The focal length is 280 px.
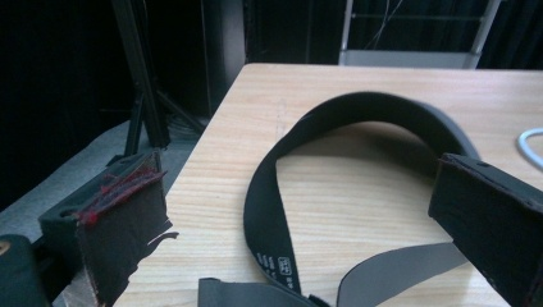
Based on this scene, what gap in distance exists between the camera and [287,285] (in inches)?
5.53

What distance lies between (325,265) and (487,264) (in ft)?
0.33

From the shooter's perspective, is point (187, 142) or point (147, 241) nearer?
point (147, 241)

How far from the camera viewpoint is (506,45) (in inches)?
78.21

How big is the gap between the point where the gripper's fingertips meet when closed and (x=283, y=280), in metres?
0.07

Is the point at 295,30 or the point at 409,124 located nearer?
the point at 409,124

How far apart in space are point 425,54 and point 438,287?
6.036ft

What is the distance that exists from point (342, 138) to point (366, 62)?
1.61 m

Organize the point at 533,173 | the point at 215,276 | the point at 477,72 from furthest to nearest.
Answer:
the point at 477,72 → the point at 533,173 → the point at 215,276

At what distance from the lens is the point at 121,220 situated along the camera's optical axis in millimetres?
66

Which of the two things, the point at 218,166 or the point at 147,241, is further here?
the point at 218,166

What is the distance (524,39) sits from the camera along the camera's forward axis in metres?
1.95

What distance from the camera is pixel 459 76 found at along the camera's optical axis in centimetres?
48.2

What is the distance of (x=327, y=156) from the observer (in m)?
0.26

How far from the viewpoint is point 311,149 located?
26.8cm

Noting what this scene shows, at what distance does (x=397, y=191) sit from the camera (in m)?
0.21

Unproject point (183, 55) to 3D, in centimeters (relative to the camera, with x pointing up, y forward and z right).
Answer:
(50.0, 140.7, -44.6)

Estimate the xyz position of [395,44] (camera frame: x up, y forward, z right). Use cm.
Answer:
(76.2, 191.7, 85.6)

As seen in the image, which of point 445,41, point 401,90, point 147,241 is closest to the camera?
point 147,241

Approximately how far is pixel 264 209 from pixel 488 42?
2.54 m

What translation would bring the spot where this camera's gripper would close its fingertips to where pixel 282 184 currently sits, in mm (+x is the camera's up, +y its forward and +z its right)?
(-17, 108, -1)

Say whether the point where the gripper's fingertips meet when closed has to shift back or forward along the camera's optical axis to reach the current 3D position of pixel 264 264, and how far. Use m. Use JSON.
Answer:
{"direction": "forward", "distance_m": 0.038}

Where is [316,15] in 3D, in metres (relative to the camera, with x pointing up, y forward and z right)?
(0.827, 1.658, 0.271)

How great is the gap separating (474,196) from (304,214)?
12.8 centimetres

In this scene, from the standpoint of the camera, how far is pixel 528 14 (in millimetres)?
1881

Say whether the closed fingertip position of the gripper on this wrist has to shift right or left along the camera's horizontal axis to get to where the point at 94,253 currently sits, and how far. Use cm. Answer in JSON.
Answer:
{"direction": "left", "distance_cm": 4.7}

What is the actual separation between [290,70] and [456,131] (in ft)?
1.21
